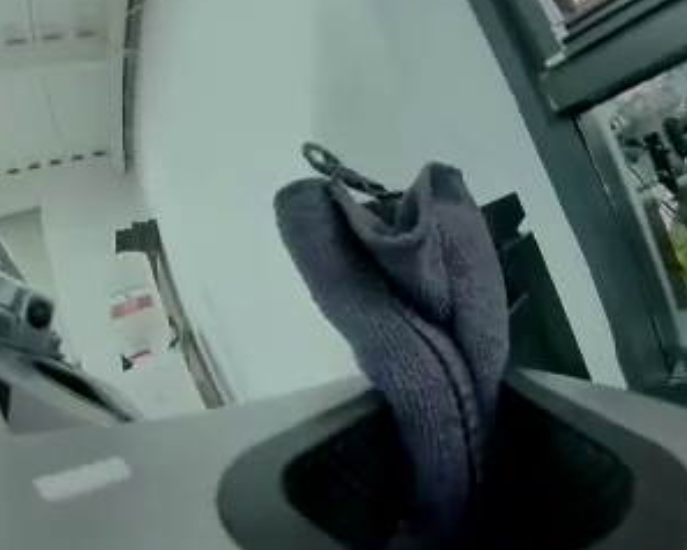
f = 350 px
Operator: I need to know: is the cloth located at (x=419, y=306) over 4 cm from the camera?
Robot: Yes.
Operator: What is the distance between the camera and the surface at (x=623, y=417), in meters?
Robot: From the lens, the surface at (x=623, y=417) is about 0.06 m away.
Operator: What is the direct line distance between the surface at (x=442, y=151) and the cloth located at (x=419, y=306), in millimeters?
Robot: As the crow flies, the surface at (x=442, y=151) to the cloth located at (x=419, y=306) is 285 mm.
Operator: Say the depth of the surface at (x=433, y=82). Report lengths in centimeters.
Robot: The depth of the surface at (x=433, y=82) is 34 cm.
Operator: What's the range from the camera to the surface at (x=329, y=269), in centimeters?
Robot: Relative to the camera, the surface at (x=329, y=269) sits at a depth of 9 cm.
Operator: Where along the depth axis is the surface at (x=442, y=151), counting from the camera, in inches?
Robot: The distance from the camera to the surface at (x=442, y=151) is 13 in.
